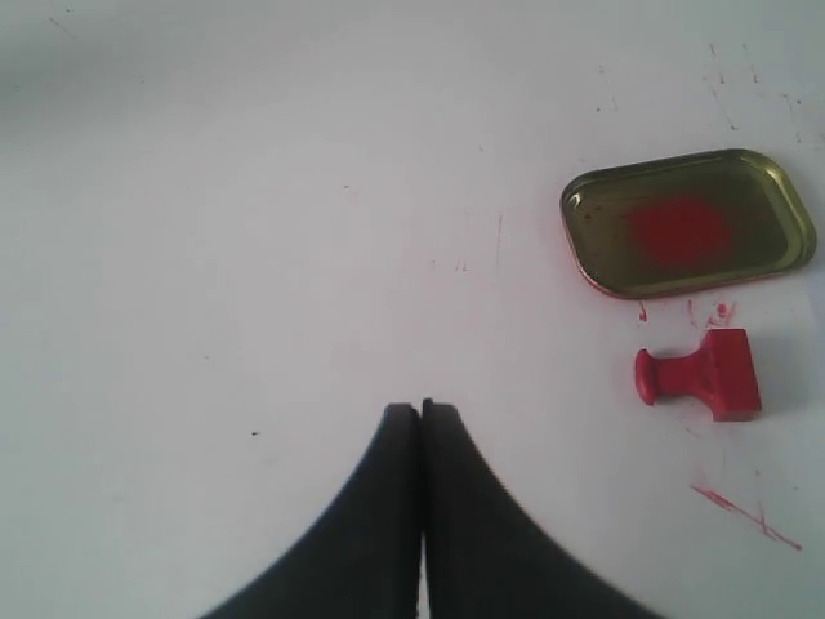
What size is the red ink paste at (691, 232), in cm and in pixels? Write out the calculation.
Actual size ≈ 5.6 cm
Edges: (630, 232), (730, 232)
Size in the image = 730 − 630 = 100 px
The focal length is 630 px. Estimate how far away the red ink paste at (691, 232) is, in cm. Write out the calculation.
Depth = focal length × actual size / size in the image = 630 × 5.6 / 100 = 35.3 cm
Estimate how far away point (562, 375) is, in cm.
33.0
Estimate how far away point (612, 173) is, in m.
0.383
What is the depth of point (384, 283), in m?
0.360
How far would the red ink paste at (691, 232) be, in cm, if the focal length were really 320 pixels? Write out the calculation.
Depth = focal length × actual size / size in the image = 320 × 5.6 / 100 = 17.9 cm
